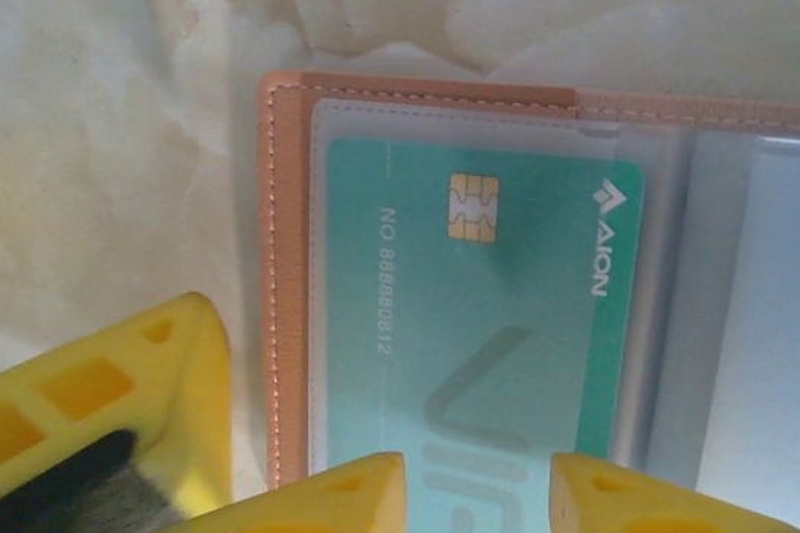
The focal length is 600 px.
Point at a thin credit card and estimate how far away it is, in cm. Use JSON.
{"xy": [480, 264], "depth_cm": 10.1}
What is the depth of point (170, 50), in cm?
12.2
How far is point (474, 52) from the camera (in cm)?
10.3
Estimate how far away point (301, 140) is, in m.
0.113
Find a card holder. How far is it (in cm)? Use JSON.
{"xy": [709, 155], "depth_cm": 8.9}
